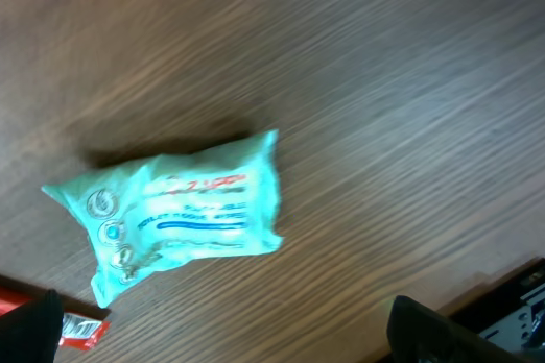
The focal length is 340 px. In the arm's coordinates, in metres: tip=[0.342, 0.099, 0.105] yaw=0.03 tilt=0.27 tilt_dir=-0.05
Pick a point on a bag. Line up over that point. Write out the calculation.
Bag: pixel (169, 210)
Going straight down, the gripper lands at: (180, 181)
Error right in the image ≈ -0.007 m
Error up in the image ≈ -0.019 m
Image right, in the arm's axes = (cos(yaw), sin(yaw)) = (cos(0.03), sin(0.03)) = (1.000, 0.030)
Image up, in the arm's axes = (-sin(yaw), cos(yaw)) = (-0.030, 1.000)
Move = error right × image right + error up × image up = -0.007 × (1.000, 0.030) + (-0.019) × (-0.030, 1.000) = (-0.006, -0.019) m
Goal = tip + move = (0.342, 0.099) + (-0.006, -0.019) = (0.336, 0.080) m
Length of the move = √((-0.006)² + (-0.019)²) = 0.01992 m
Already lined up (within 0.02 m)? 0.01992 < 0.02, so yes
